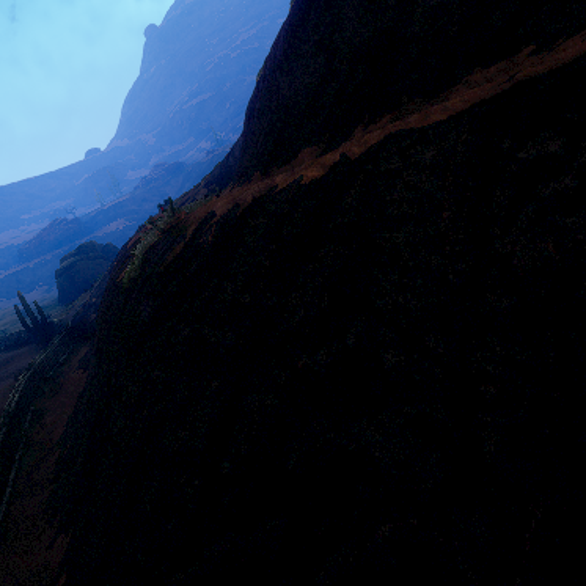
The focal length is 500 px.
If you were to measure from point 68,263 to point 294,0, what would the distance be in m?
51.9

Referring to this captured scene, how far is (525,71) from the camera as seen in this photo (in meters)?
4.13

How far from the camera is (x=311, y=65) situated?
7.50 m

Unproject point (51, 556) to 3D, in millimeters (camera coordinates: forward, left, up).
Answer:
(6816, 3424, -3677)

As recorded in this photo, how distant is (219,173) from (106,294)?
18.9 metres

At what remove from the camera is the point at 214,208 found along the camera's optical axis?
6.68m

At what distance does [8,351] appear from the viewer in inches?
1226

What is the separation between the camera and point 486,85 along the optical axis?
14.2 feet

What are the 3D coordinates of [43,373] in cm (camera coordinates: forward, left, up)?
(1794, 949, -299)

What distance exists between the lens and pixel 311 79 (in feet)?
24.4

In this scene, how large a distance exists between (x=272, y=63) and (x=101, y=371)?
6186 millimetres

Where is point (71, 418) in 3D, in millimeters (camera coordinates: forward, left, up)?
(11519, 5348, -2977)

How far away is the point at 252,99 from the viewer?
48.7 feet

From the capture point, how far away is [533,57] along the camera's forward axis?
4.57 m

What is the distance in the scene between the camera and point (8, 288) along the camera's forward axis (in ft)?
239
